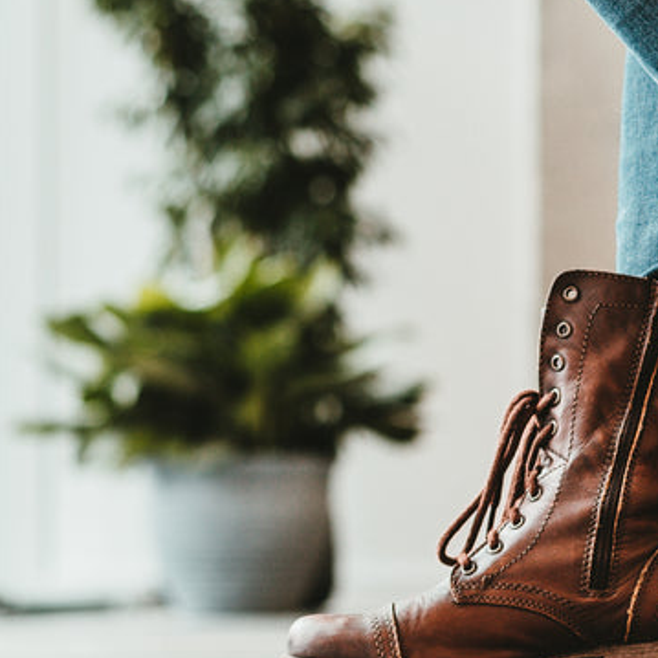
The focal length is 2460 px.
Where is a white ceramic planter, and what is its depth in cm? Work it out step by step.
Pixel: (246, 532)
Opposite edges: (156, 530), (332, 537)
Size in pixels = √((332 - 156)² + (537 - 530)²) = 176 px
Actual size ≈ 30.5 cm
Distance = focal length · actual size / size in pixels = 2460 · 30.5 / 176 = 426.3 cm
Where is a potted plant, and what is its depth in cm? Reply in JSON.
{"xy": [237, 252], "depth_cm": 476.7}
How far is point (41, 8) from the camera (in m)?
6.75
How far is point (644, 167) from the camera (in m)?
1.64
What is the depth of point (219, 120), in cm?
550.5
